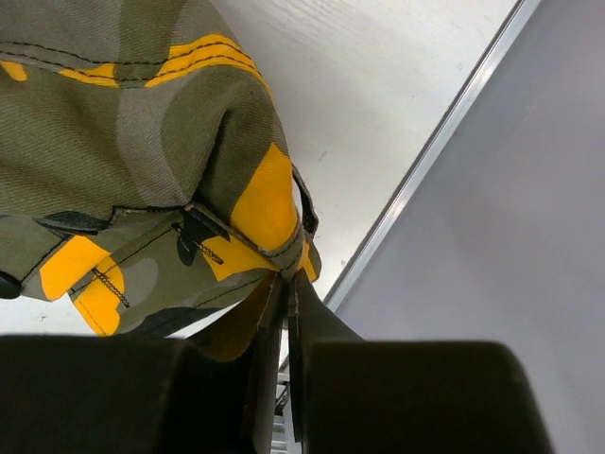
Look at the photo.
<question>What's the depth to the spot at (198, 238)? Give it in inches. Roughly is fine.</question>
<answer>6 inches</answer>
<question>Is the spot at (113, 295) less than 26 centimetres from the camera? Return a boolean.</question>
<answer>true</answer>
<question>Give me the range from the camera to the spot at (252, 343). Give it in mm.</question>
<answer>72 millimetres</answer>
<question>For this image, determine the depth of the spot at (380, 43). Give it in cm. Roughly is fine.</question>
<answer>18 centimetres</answer>
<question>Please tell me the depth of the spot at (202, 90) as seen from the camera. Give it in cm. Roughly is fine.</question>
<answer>11 centimetres</answer>
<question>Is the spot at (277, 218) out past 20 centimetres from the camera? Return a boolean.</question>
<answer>false</answer>
